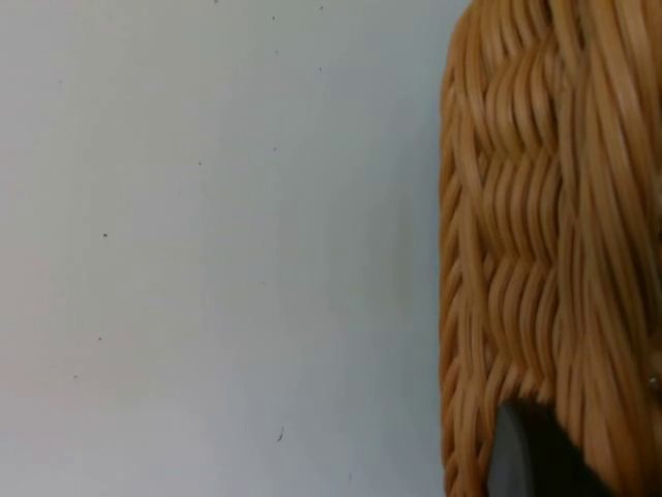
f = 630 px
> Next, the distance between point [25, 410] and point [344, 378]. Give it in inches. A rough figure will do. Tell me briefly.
They're about 5 inches apart.
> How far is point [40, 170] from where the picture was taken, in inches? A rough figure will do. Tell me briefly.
It's roughly 8 inches from the lens.
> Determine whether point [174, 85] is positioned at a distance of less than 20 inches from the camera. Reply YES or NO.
YES
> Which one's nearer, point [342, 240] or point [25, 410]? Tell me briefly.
That's point [25, 410].
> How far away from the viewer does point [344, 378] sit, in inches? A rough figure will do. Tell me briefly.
About 11 inches from the camera.
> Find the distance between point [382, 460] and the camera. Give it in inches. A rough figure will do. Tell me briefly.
I'd say 11 inches.
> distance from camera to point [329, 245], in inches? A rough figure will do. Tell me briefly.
I'd estimate 10 inches.
